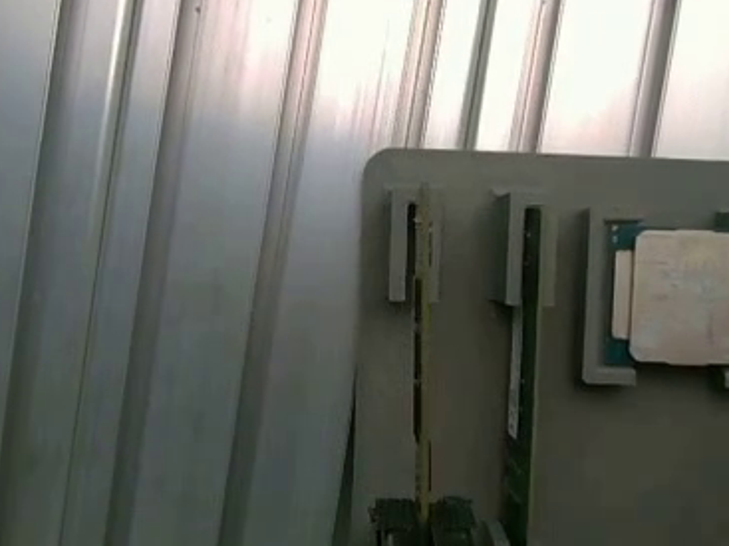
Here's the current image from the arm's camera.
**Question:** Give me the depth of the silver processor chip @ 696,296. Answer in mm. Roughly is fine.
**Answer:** Estimated at 249 mm.

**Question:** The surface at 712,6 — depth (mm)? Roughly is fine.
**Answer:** Its depth is about 267 mm.

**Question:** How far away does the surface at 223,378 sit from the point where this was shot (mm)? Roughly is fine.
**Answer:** It's about 272 mm away.

